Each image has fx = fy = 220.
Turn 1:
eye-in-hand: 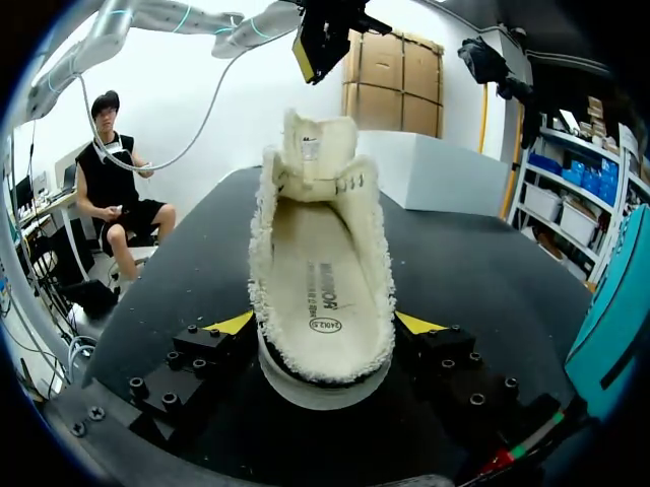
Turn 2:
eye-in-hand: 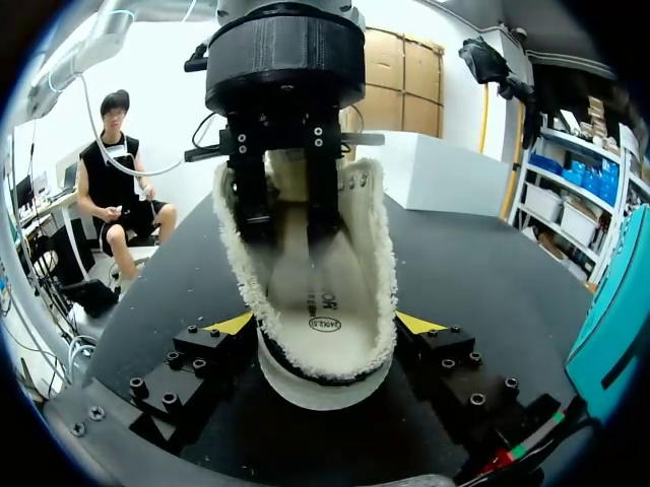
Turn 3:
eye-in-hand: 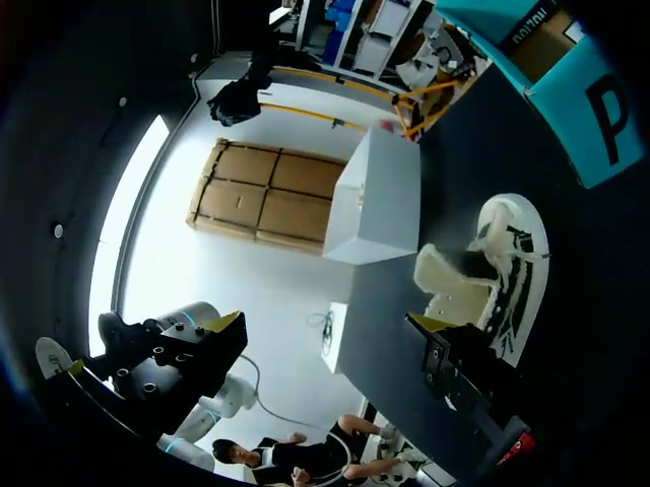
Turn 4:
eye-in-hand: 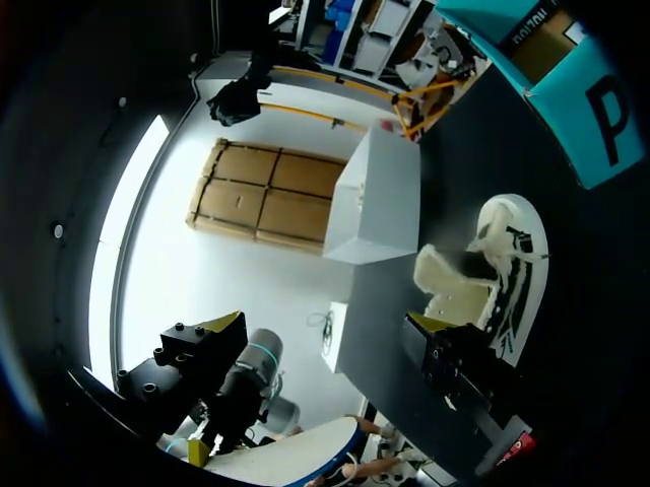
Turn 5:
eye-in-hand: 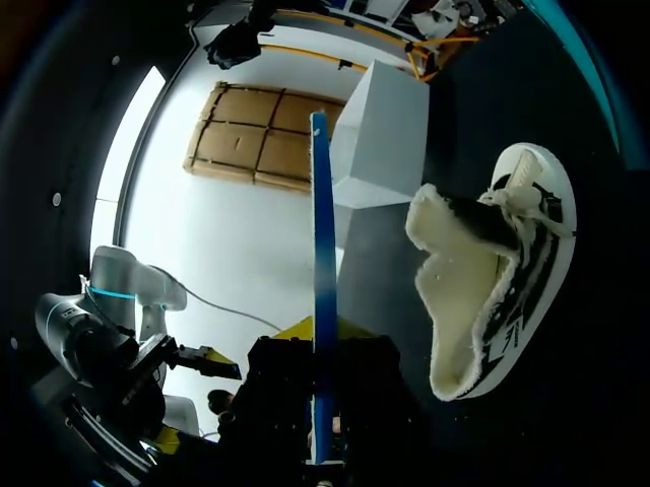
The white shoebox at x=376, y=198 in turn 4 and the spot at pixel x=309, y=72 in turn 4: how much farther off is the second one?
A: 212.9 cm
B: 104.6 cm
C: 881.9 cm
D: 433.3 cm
B
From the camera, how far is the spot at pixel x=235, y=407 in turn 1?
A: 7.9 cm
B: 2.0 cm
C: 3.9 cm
A
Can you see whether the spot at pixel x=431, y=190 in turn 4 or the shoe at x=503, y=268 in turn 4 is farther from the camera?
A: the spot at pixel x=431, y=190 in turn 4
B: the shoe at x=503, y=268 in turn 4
A
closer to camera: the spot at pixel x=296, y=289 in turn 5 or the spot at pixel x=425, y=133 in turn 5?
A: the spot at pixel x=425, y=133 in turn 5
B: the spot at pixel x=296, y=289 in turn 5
A
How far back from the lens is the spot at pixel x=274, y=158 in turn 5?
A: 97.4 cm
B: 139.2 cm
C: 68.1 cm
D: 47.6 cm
B
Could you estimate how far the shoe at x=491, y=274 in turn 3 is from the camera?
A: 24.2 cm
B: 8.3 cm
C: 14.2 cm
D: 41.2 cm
C
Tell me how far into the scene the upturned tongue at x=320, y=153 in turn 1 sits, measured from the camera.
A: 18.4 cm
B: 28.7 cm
A
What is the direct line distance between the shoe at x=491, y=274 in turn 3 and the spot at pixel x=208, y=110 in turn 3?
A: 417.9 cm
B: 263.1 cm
B
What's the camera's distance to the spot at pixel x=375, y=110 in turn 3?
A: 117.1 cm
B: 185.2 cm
B
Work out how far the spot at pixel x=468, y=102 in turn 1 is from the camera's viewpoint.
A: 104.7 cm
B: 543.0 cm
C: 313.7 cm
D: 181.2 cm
A
